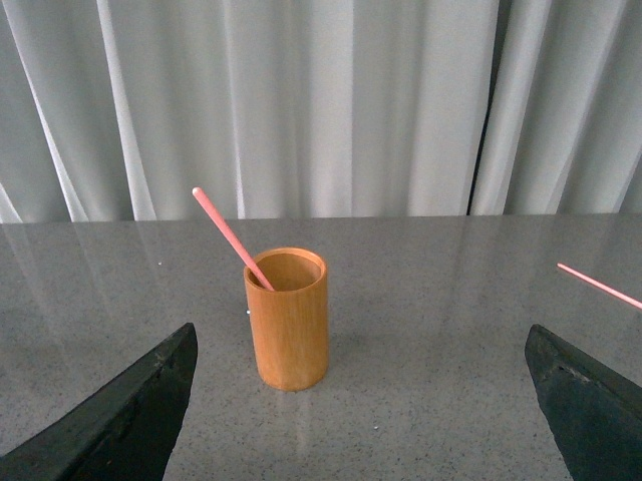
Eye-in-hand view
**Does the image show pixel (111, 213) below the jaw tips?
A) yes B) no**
B) no

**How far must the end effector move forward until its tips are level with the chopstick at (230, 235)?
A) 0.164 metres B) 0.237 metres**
B) 0.237 metres

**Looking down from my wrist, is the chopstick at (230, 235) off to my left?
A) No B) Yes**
B) Yes

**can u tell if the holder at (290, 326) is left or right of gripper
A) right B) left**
B) left

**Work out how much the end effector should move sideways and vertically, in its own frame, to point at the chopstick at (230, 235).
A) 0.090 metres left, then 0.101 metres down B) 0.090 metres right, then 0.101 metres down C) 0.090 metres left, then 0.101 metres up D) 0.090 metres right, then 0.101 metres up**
A) 0.090 metres left, then 0.101 metres down

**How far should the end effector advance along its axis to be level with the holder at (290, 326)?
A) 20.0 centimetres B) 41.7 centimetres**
A) 20.0 centimetres

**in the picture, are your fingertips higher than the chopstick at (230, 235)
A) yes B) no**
B) no

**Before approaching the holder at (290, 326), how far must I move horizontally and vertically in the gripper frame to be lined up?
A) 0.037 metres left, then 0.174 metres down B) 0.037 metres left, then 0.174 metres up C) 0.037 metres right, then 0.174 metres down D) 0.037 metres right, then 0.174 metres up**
A) 0.037 metres left, then 0.174 metres down

